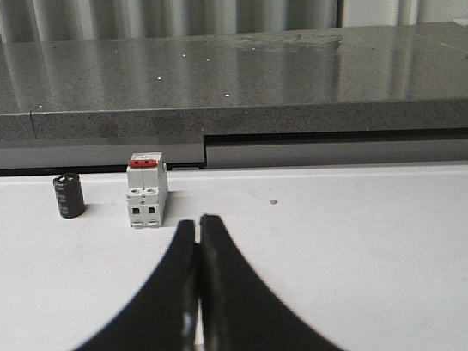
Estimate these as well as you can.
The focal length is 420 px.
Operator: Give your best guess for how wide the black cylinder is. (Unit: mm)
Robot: about 27 mm
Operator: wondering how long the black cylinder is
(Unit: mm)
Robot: about 52 mm
